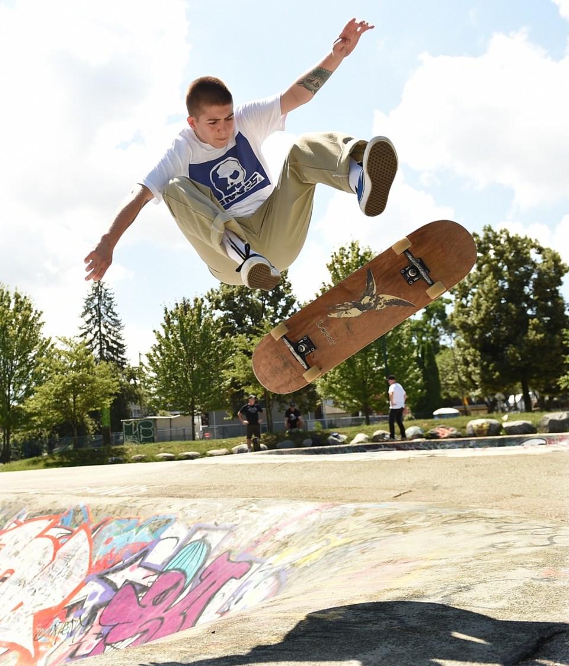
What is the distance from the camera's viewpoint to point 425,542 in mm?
3865

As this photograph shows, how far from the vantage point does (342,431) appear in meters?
21.5

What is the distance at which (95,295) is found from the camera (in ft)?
195

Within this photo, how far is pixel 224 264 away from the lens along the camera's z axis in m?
4.51

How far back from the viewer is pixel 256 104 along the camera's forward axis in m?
4.38

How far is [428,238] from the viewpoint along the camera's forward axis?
4.62 meters

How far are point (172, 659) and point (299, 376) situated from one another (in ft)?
9.72

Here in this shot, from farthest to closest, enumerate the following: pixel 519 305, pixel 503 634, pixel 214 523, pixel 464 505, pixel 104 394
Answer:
pixel 519 305, pixel 104 394, pixel 214 523, pixel 464 505, pixel 503 634

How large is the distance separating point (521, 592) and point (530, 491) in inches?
172

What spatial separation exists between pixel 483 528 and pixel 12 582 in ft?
22.9

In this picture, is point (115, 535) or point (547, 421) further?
point (547, 421)

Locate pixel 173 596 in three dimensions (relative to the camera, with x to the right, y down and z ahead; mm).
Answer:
(-1132, 2681, 5922)

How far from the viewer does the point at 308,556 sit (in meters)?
4.97

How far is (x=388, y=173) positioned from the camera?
3.71m

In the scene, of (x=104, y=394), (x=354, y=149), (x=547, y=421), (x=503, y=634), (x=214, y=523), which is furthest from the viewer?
(x=104, y=394)

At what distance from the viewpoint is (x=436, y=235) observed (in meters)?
4.61

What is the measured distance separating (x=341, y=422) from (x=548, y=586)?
31.5 meters

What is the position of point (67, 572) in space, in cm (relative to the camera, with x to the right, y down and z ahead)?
(-284, 313, 761)

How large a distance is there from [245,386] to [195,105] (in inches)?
928

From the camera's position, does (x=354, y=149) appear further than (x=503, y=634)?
Yes

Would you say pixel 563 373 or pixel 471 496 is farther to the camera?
pixel 563 373

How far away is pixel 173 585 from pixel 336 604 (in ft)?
13.2

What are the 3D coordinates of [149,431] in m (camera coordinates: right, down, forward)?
(-6.52, 4.76, 28.12)
